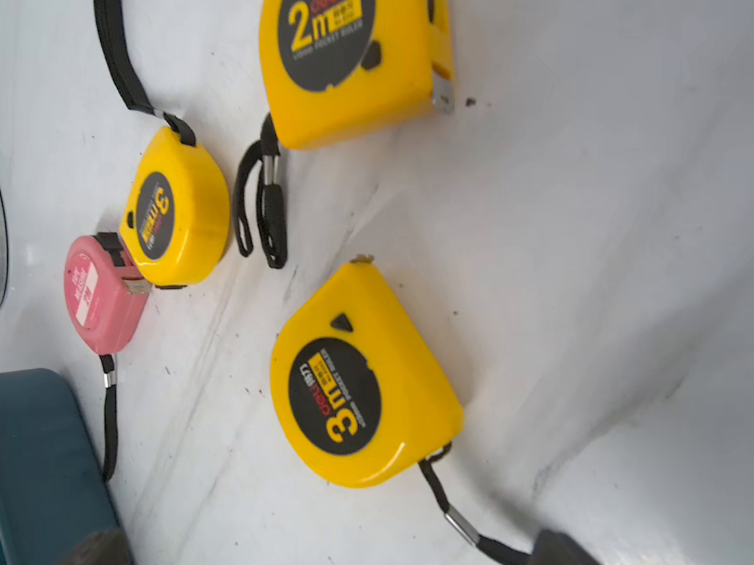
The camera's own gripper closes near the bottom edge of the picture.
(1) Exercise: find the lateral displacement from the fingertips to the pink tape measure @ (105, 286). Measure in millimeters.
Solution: 122 left
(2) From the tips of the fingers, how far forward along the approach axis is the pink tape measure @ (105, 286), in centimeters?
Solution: 15
